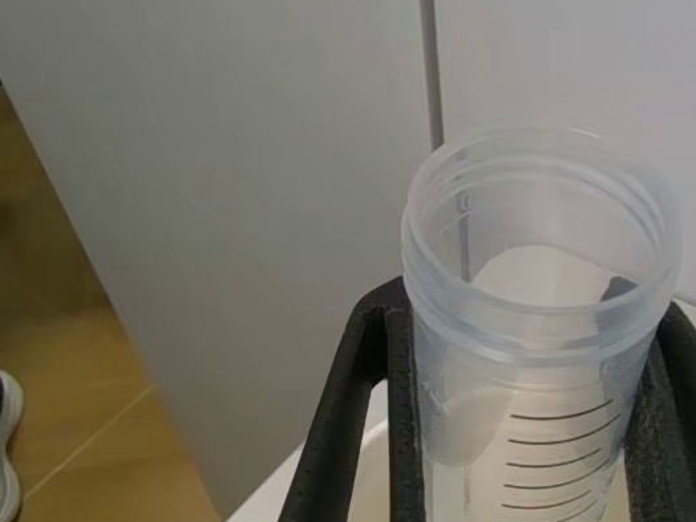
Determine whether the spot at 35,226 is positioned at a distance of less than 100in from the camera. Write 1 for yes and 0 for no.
1

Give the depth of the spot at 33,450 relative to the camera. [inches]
50.6in

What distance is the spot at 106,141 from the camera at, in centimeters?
61.6cm

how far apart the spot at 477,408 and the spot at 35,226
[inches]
66.7in

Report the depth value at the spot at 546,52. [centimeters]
30.9cm

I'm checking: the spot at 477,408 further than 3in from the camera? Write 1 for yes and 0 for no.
1

